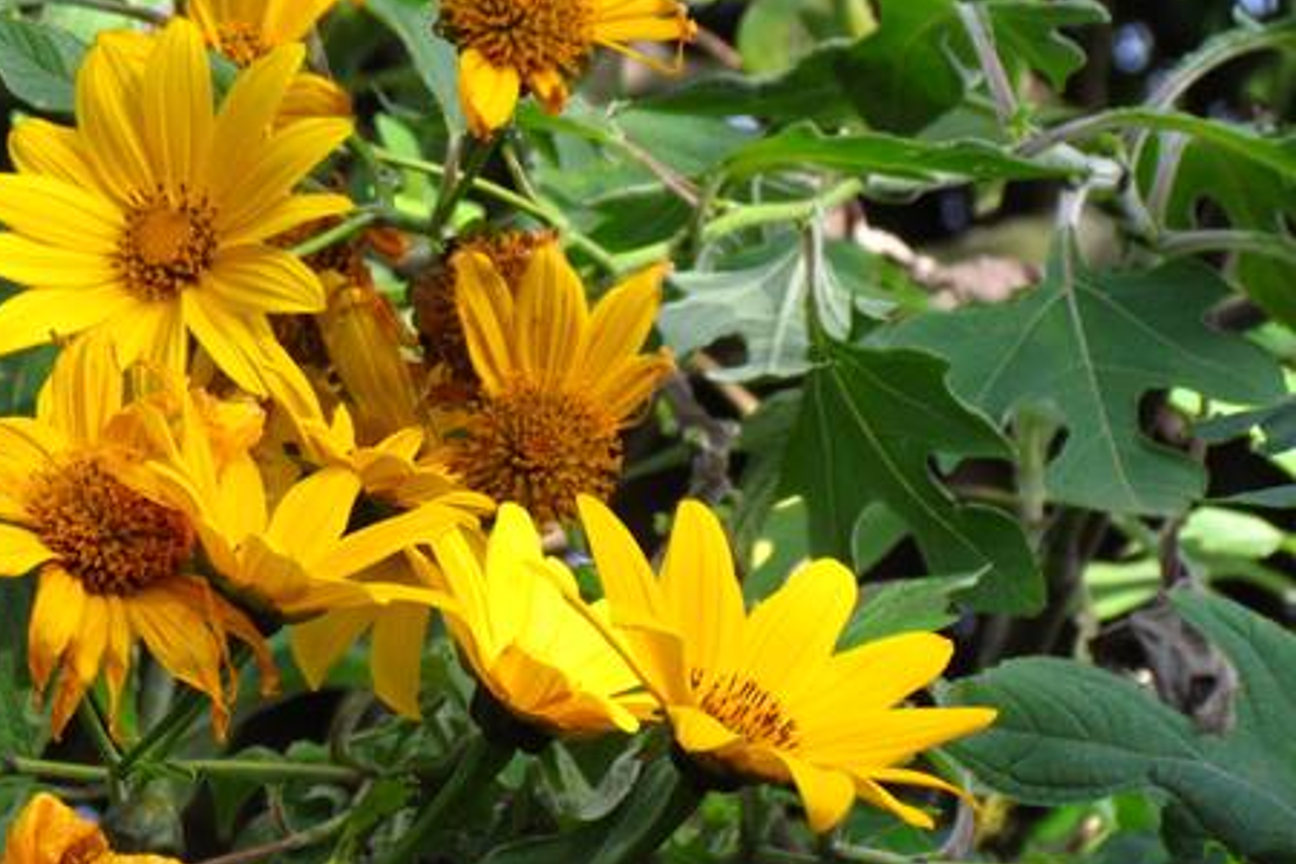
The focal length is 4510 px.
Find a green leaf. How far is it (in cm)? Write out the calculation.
Position in the image: (1101, 372)
Opposite edges: (876, 335), (1280, 396)
Size in pixels = sqrt((1280 - 876)^2 + (396 - 335)^2) = 409 px
Real size ≈ 9.7 cm
Depth = focal length * real size / size in pixels = 4510 * 9.7 / 409 = 107.0 cm
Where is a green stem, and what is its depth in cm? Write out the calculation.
Position in the image: (508, 203)
Opposite edges: (370, 145), (614, 254)
Size in pixels = sqrt((614 - 370)^2 + (254 - 145)^2) = 267 px
Real size ≈ 5.8 cm
Depth = focal length * real size / size in pixels = 4510 * 5.8 / 267 = 98.0 cm
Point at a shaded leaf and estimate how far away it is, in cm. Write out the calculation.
Position in the image: (894, 470)
Opposite edges: (810, 372), (1035, 606)
Size in pixels = sqrt((1035 - 810)^2 + (606 - 372)^2) = 325 px
Real size ≈ 7.3 cm
Depth = focal length * real size / size in pixels = 4510 * 7.3 / 325 = 101.3 cm
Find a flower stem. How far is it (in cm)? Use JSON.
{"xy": [419, 830], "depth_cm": 86.9}
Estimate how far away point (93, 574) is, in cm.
85.4
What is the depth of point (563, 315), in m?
0.905
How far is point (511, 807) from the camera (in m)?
0.921
